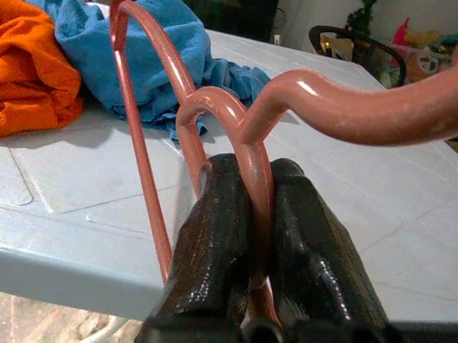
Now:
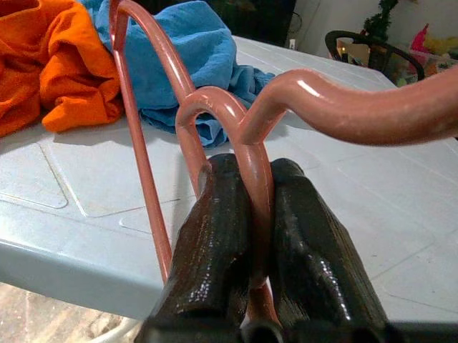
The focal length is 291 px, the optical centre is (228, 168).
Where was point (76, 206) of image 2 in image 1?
[41, 202]
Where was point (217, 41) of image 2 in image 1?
[188, 35]
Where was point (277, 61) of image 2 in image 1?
[258, 56]
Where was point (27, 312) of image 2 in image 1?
[13, 317]
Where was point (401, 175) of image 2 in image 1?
[374, 164]
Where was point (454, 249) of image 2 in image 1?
[421, 232]
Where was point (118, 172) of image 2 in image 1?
[87, 168]
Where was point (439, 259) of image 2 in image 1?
[406, 242]
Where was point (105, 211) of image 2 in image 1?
[71, 207]
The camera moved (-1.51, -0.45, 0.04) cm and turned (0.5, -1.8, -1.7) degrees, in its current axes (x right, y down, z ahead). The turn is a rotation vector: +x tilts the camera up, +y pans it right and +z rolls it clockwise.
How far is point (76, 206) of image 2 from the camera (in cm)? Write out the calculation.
Match in image 1: (41, 202)
Lens distortion: small
Corrected for the turn = (41, 202) rotated by (-0.5, 1.8, 1.7) degrees = (53, 199)
Shift in x = 53 - 76 = -23 px
Pixels from centre = 53 - 228 = -175 px
Depth = (focal length · move right - pixels from centre · move ahead) / shift = (291 · (-1.51) - (-175) · 0.04) / (-23) = (-439.41 - (-7)) / (-23) = -432.41 / (-23) = 18.8 cm
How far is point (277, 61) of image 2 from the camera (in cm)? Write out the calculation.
Match in image 1: (258, 56)
Lens distortion: small
Corrected for the turn = (258, 56) rotated by (-0.5, 1.8, 1.7) degrees = (270, 60)
Shift in x = 270 - 277 = -7 px, too small to triangulate
Depth ≈ 63.4 cm
